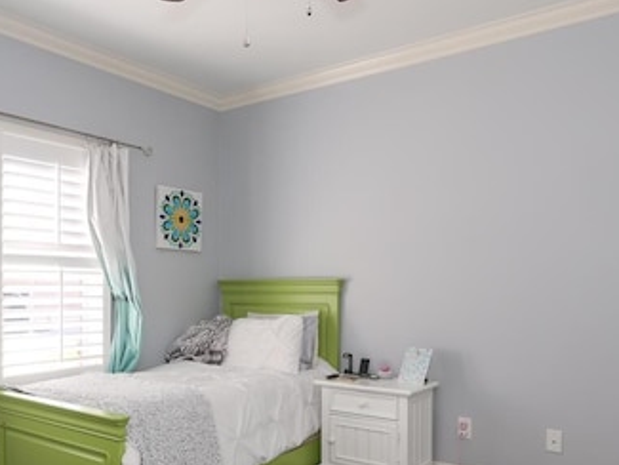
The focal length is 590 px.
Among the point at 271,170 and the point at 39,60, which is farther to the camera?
the point at 271,170

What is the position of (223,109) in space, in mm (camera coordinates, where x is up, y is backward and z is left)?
(939, -4656, 688)

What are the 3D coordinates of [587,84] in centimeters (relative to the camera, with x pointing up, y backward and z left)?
(73, -335, -140)

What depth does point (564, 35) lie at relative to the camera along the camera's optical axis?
343cm

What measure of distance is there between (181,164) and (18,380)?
1.92 meters

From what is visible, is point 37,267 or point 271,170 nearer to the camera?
point 37,267

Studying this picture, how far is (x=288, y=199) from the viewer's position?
4.26m

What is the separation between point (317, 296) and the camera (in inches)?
158

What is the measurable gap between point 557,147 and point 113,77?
104 inches

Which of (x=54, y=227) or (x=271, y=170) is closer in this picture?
(x=54, y=227)

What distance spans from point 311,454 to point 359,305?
1.00 meters

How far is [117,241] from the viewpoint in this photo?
11.8 feet

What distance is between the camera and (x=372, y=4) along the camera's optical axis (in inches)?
127

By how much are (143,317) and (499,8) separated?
8.97ft

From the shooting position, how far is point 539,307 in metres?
3.35

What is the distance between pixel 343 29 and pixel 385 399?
2.09 meters

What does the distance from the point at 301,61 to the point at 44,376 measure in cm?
253

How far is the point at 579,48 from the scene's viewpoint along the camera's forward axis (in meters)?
3.39

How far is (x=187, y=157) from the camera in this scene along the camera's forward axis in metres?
4.31

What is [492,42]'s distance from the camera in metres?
3.61

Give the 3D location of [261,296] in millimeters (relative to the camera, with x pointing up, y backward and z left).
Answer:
(-467, -4211, 356)
